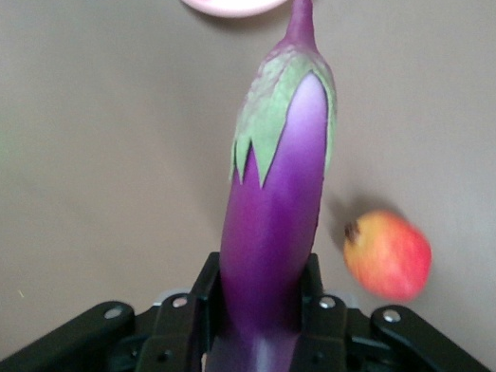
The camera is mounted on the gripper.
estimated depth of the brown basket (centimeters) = not visible
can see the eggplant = 1
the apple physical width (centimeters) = 7.9
